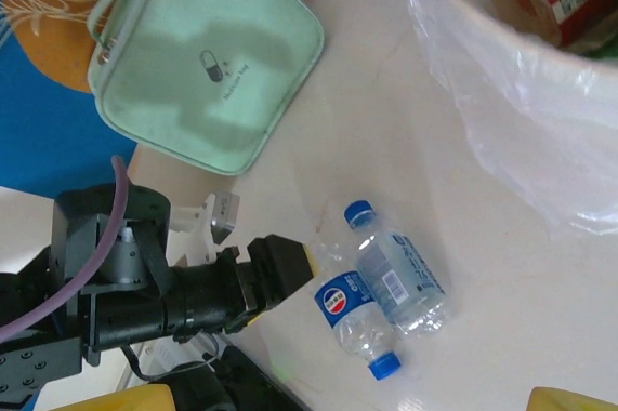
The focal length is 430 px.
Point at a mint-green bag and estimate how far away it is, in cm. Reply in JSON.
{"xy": [206, 71], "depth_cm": 52.6}
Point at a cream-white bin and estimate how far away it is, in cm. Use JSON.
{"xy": [563, 136], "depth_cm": 13.9}
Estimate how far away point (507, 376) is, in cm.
38.7
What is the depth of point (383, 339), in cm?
44.6
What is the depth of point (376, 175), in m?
0.51
